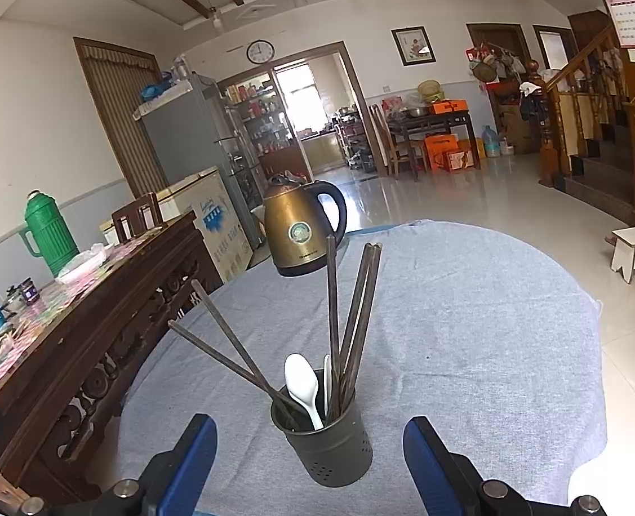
* **depth at point column 244, row 110:** 14.2 feet
* **d(point column 576, row 179, point column 435, row 309):** 9.1 feet
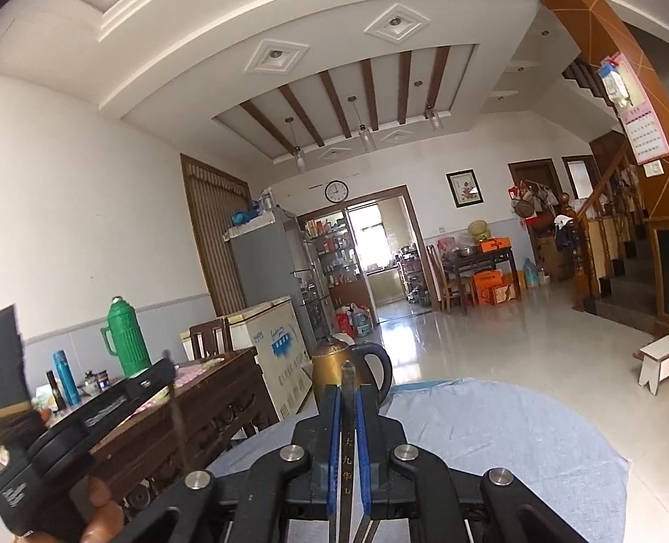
* **depth at point column 393, row 130:** 12.7 feet
* **d(point column 392, row 86, point column 398, row 136):** 4.3 feet
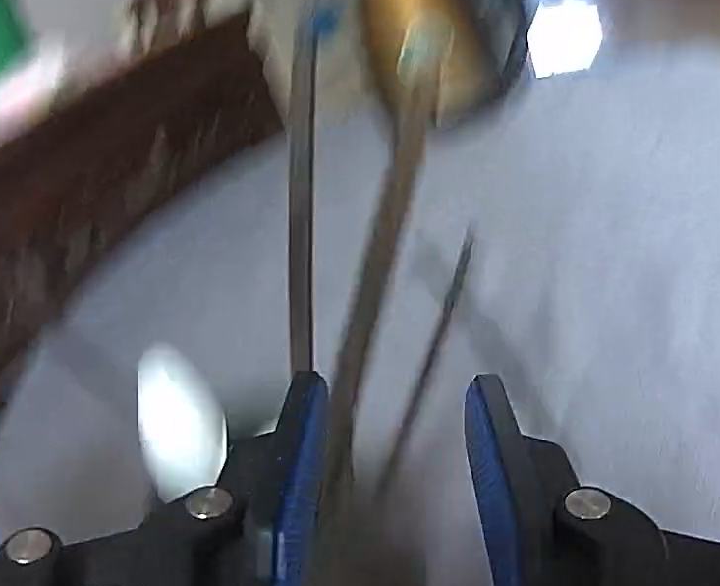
* **depth at point column 82, row 143:** 2.1 feet
* **d(point column 3, row 492, point column 371, row 177):** 1.5 feet
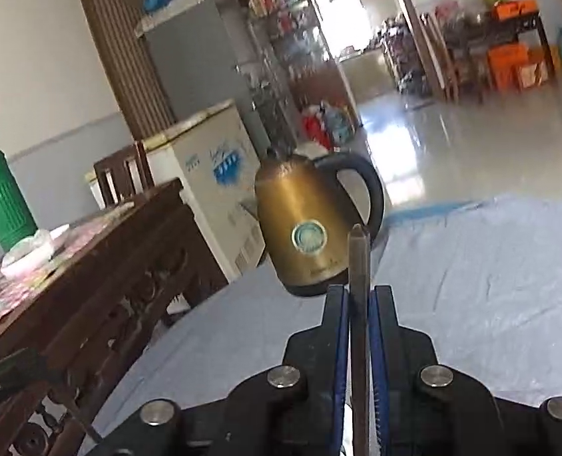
* **depth at point column 72, row 174:** 6.1 feet
* **d(point column 448, row 39, point column 343, row 158):** 12.1 feet
